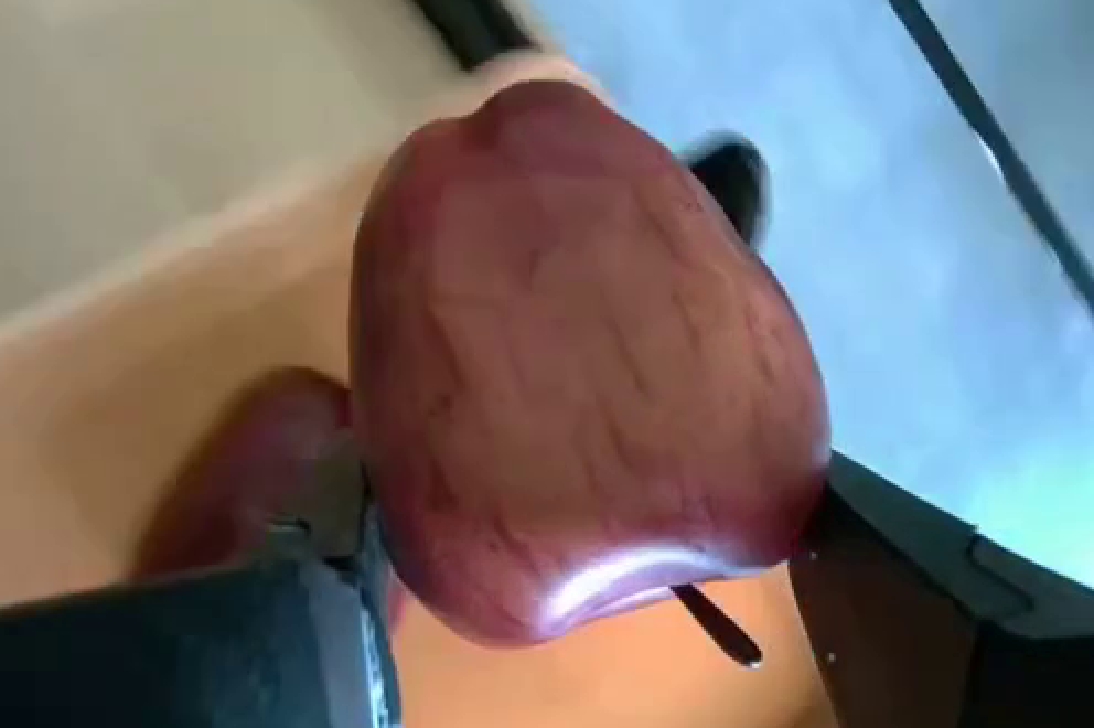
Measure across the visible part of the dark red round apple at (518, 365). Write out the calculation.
Physical size ≈ 5.2 cm
Edge pixels: (356, 420), (777, 280)
Size in the image = √((777 - 356)² + (420 - 280)²) = 444 px
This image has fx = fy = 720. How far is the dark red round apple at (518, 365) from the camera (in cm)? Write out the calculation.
Distance from the camera = focal length · physical size / size in the image = 720 · 5.2 / 444 = 8.4 cm
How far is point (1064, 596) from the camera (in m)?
0.06
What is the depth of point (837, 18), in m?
1.40
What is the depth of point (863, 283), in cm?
138.2
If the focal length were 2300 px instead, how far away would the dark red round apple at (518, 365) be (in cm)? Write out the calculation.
Distance from the camera = focal length · physical size / size in the image = 2300 · 5.2 / 444 = 26.9 cm
